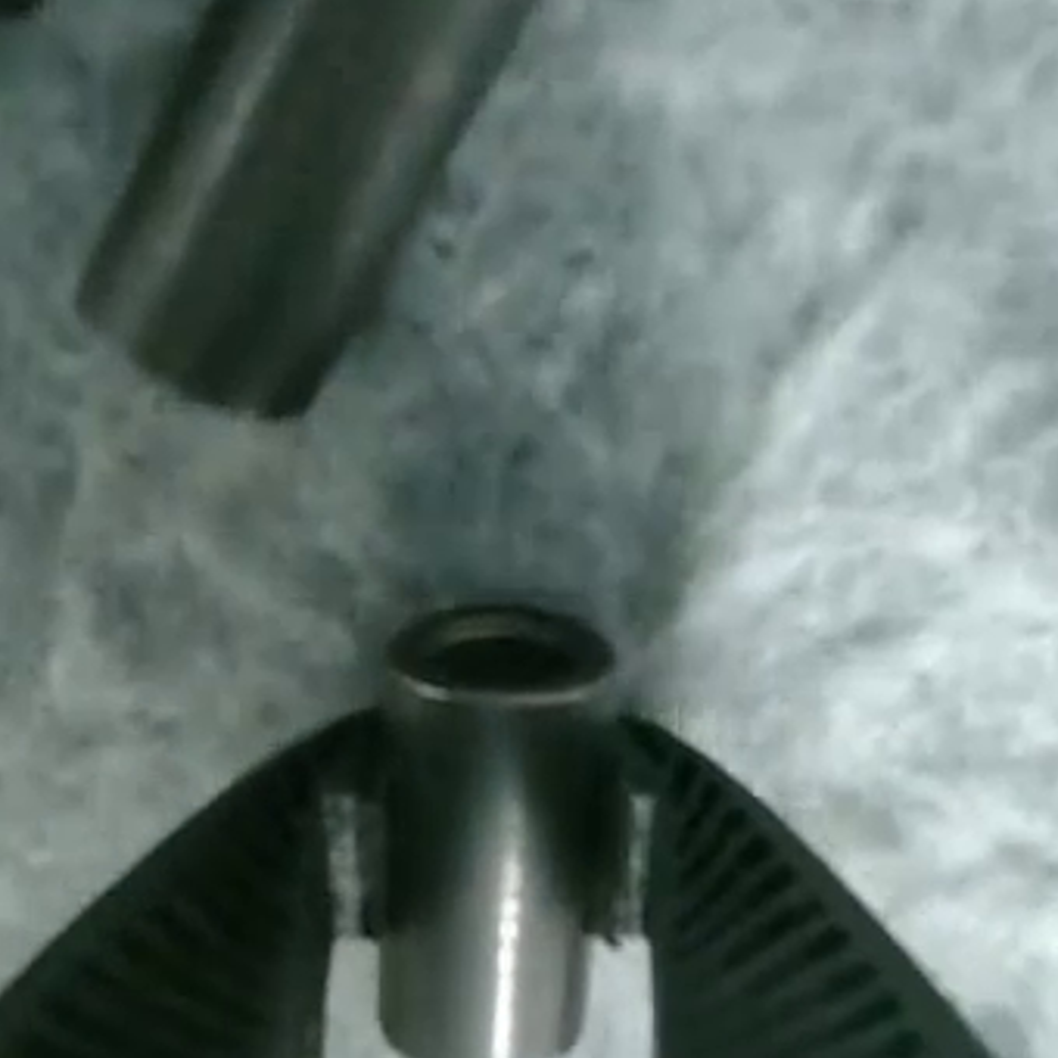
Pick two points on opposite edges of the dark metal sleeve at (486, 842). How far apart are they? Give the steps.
Real span ≈ 1.9 cm
Opposite edges: (383, 840), (619, 846)
Span in pixels = √((619 - 383)² + (846 - 840)²) = 236 px
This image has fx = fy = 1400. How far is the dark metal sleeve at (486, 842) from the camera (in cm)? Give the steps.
Depth = focal length · real span / span in pixels = 1400 · 1.9 / 236 = 11.3 cm
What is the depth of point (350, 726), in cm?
12.0
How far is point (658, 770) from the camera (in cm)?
11.4
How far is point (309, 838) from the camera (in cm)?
10.6
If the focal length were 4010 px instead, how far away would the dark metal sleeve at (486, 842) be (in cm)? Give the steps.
Depth = focal length · real span / span in pixels = 4010 · 1.9 / 236 = 32.3 cm
